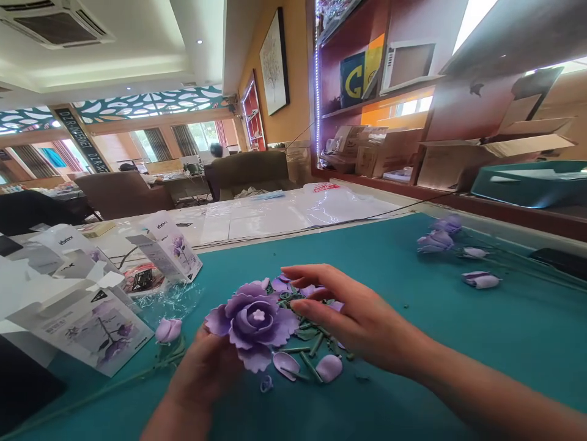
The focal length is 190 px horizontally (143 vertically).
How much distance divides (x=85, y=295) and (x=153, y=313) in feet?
0.622

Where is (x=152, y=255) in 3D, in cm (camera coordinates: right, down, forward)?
(-32.0, 10.6, 38.4)

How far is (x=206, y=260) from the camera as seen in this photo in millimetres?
550

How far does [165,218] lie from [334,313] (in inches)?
16.65

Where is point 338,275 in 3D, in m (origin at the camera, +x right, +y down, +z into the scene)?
(0.042, 0.071, 0.201)

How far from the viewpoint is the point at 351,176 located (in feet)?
3.975

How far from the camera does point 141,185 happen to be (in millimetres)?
2591

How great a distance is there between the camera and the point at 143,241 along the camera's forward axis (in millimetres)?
358

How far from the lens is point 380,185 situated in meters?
1.055

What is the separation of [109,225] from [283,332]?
132.6 centimetres

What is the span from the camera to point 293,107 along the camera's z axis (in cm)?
196.7

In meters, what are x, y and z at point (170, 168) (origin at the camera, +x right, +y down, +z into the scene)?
(-4.739, -2.719, 6.699)

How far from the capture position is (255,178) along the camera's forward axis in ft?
6.029

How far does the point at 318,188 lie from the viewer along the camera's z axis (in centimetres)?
117.2

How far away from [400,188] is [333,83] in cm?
103.1

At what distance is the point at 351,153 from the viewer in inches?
48.55
